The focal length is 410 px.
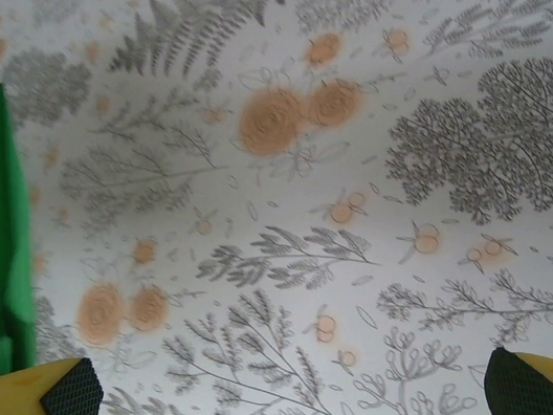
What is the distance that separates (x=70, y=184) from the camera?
0.323 metres

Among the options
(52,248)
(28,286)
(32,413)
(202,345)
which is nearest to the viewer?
(32,413)

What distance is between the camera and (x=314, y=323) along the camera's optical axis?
21.6 centimetres

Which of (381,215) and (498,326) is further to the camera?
(381,215)

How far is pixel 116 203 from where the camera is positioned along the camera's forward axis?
29.8 centimetres

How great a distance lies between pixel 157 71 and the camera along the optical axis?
0.313 metres

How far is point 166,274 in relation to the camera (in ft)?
0.868

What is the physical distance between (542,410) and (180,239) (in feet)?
0.734

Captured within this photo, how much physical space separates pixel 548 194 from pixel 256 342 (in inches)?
6.53

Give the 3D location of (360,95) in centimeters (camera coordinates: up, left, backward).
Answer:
(6.5, -4.9, -23.8)

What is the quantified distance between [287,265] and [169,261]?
0.274ft

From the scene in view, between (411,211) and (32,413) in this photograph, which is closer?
(32,413)

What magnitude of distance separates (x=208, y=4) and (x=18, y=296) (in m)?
0.237

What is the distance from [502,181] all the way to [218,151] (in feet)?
0.551

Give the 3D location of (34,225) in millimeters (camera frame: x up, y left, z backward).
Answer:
(-15, 194, -330)

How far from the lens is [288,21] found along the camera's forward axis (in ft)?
0.897

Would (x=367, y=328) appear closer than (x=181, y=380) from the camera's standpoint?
Yes

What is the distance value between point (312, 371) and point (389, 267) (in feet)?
0.220

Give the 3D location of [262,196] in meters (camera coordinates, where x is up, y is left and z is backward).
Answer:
(0.007, 0.008, -0.249)

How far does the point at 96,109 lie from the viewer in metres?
0.332

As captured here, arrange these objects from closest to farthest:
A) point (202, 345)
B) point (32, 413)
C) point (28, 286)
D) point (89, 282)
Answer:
1. point (32, 413)
2. point (28, 286)
3. point (202, 345)
4. point (89, 282)

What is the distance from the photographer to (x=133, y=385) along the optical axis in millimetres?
255

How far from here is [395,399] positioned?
0.191 meters
